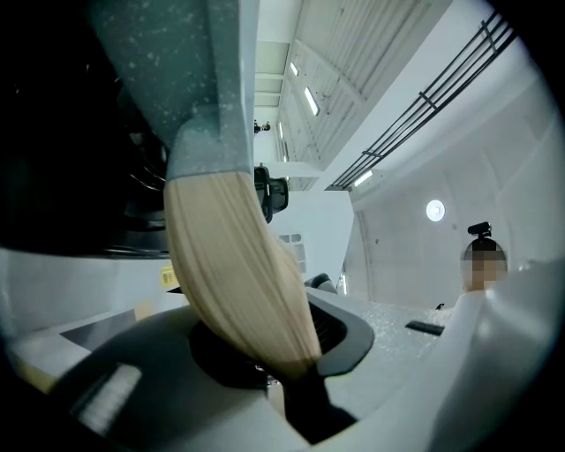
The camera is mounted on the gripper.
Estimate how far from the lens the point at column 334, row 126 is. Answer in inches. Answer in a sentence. The estimated depth of the point at column 334, row 126 from the camera is 90 in.
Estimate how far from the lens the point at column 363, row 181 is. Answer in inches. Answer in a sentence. The estimated depth of the point at column 363, row 181 from the camera is 185 in.
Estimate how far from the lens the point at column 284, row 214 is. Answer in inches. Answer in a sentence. The estimated depth of the point at column 284, row 214 from the camera is 124 in.
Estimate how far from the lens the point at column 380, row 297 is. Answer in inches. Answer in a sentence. The estimated depth of the point at column 380, row 297 from the camera is 168 in.
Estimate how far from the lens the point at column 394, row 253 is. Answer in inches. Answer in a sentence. The estimated depth of the point at column 394, row 253 from the camera is 152 in.
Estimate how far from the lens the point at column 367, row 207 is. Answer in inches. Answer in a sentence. The estimated depth of the point at column 367, row 207 from the camera is 199 in.
